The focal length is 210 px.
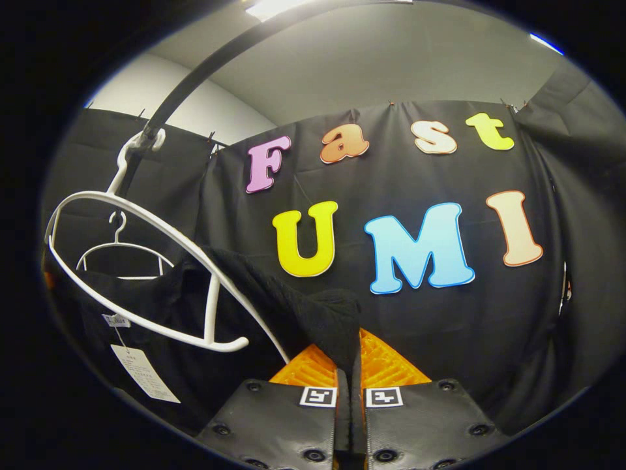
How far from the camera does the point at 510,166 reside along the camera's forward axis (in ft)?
1.477

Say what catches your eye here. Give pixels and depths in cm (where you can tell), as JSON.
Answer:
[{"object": "paper tag", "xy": [145, 373]}, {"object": "black garment", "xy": [244, 287], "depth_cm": 15.0}, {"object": "small label", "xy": [116, 320]}]

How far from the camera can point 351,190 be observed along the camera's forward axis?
29.65 inches

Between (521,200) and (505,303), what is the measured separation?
1.248 ft

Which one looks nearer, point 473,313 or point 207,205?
point 473,313

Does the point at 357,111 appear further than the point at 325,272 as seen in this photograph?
Yes

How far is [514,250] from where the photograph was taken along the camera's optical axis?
0.382 meters

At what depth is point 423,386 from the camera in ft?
0.183

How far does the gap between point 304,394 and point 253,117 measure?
10.929ft

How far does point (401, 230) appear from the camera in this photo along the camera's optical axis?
60.2 cm

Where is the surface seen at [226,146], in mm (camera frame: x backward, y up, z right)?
(-1362, 750, -688)

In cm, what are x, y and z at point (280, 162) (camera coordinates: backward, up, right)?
(-97.3, 40.1, -17.4)

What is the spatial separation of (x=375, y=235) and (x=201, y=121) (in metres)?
2.554

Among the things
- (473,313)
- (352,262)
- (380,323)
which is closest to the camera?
(473,313)

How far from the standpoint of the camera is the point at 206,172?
1203mm

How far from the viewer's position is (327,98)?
2.281 metres

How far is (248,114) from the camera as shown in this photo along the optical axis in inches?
96.70

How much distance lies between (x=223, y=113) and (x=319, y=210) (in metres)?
2.513
